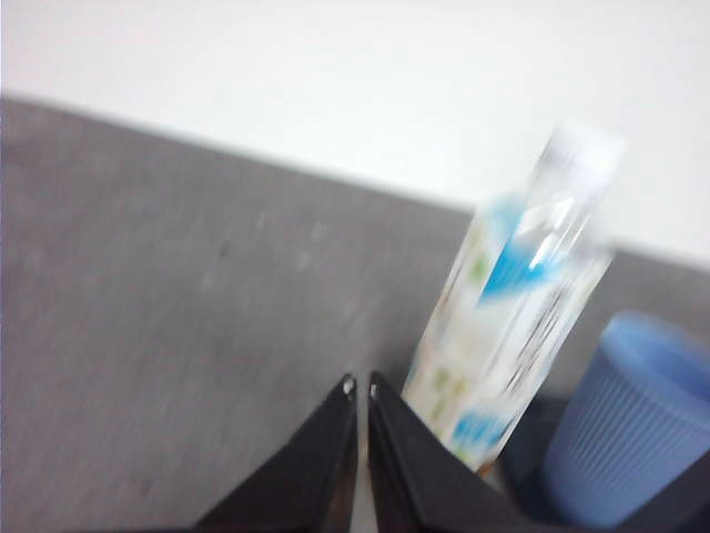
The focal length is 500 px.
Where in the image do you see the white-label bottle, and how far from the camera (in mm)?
[513,305], 221 mm

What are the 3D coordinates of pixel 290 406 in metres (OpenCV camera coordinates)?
(-0.048, 0.092, 0.333)

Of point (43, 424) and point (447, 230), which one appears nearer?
point (43, 424)

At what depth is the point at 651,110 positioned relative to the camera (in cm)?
73.8

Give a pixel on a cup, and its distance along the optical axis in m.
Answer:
[629,436], 0.286 m

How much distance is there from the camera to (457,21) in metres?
0.644

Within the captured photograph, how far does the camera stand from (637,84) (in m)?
0.714

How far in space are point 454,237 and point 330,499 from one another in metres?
0.612

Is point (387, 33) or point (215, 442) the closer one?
point (215, 442)

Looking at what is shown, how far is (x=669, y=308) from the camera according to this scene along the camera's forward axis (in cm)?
67.6

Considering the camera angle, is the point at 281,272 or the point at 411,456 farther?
the point at 281,272

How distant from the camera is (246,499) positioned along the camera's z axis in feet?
0.239

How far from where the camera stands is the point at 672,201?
829 mm

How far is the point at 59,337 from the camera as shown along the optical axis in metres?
0.328

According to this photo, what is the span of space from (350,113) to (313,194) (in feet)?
0.423

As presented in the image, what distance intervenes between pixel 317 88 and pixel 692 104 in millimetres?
547

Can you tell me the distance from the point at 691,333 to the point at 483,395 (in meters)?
0.519

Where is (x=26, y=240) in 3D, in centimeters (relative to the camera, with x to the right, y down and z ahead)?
(-26.9, -2.1, 40.4)

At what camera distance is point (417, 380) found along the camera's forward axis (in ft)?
0.883
